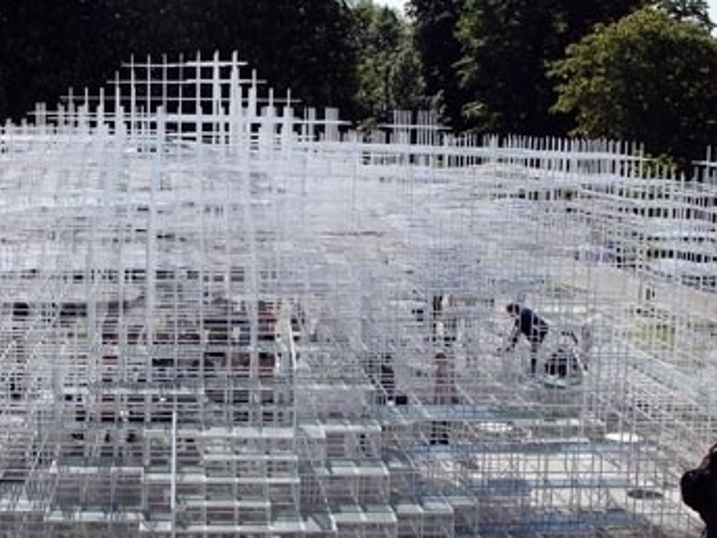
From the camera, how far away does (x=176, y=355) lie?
1515 centimetres

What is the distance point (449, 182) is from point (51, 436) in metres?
6.79

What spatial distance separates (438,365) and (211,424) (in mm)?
3271

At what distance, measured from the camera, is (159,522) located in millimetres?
14012

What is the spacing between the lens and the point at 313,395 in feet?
52.2

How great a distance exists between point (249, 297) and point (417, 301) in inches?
108

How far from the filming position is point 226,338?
17.9 metres

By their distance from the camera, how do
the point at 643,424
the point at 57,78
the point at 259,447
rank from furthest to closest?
the point at 57,78
the point at 643,424
the point at 259,447

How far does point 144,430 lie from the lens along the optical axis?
14823 millimetres

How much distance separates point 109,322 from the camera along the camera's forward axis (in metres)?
17.7

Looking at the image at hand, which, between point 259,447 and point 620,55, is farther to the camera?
point 620,55

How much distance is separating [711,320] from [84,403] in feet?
28.5

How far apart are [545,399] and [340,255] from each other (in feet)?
10.2

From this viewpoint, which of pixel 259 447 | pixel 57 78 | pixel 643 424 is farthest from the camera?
pixel 57 78

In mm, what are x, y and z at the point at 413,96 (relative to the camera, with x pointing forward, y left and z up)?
(66534, -2640, 8286)

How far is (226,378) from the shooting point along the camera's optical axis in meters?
15.6

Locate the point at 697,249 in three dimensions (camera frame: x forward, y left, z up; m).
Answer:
(18.23, -4.42, 0.25)

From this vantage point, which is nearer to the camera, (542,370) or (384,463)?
(384,463)

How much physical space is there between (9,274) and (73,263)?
1.07 metres

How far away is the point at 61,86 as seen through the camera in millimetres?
35901

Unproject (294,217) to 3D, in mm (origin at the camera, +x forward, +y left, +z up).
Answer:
(16955, 790, 633)

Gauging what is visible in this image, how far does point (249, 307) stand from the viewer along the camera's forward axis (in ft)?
53.3
